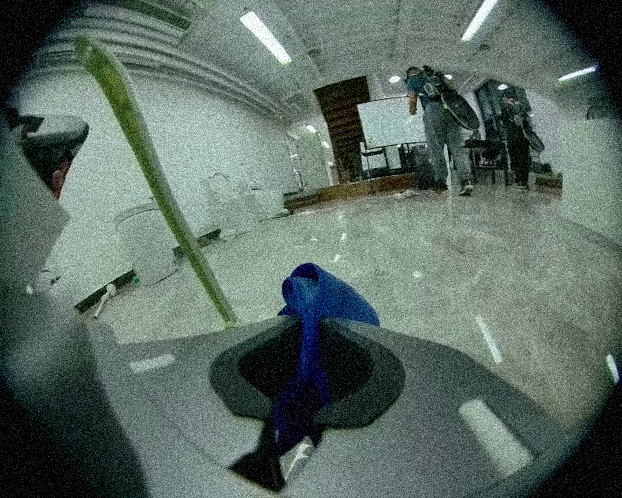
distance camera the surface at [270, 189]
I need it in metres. Looks like 3.09 m.
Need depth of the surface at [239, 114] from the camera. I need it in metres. 2.14 m, roughly.
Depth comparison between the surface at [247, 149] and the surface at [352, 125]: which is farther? I'd go with the surface at [352, 125].
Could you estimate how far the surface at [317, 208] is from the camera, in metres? Its depth is about 1.97 m.
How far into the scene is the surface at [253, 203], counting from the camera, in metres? About 1.47 m from the camera.
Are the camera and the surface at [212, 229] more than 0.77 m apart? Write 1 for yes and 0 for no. 1
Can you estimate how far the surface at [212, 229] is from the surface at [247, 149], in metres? The distance is about 1.75 m.
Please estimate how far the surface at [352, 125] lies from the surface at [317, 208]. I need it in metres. It comes to 3.32 m.
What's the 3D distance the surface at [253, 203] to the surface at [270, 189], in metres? Close to 1.83 m.
